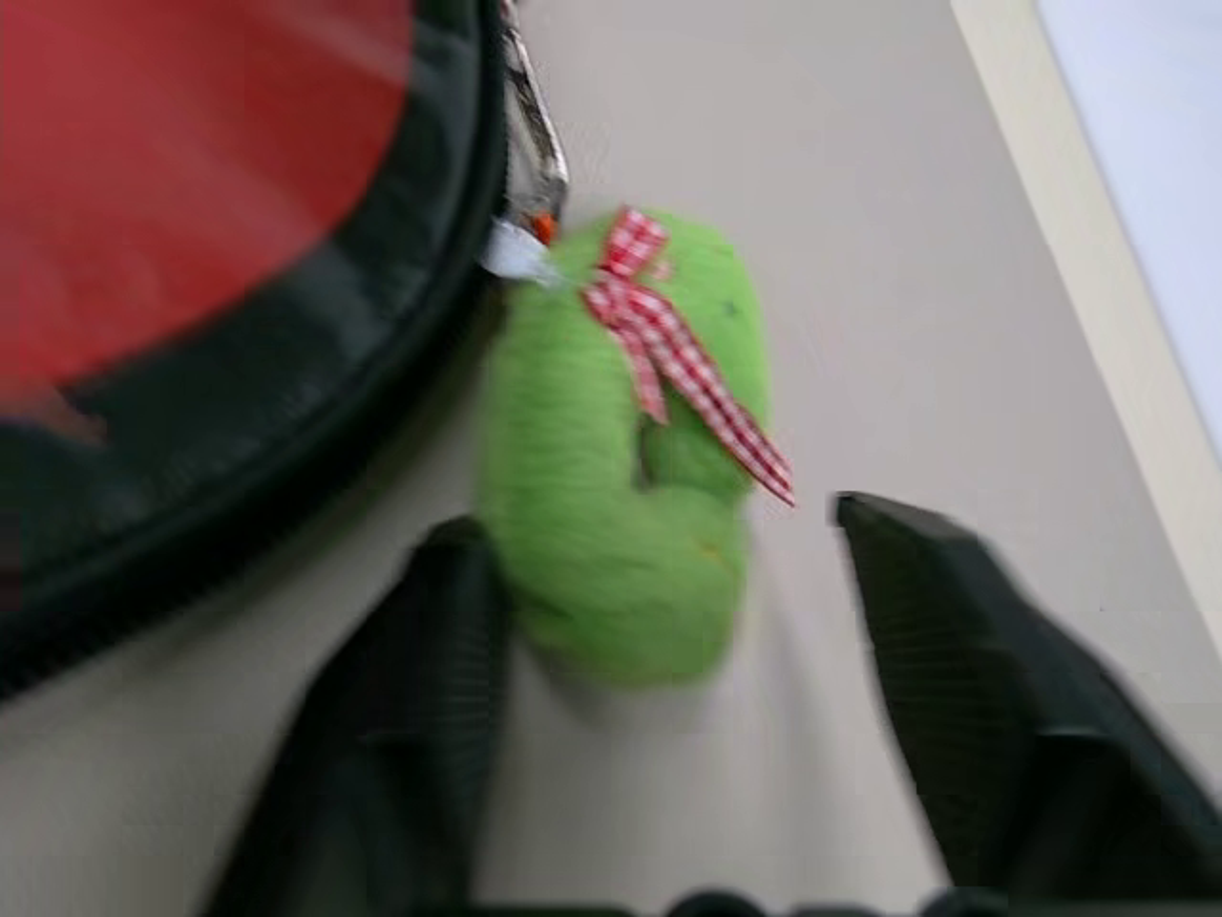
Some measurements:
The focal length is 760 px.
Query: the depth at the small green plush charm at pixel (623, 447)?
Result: 0.093 m.
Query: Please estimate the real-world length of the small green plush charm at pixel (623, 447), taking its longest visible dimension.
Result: 0.067 m.
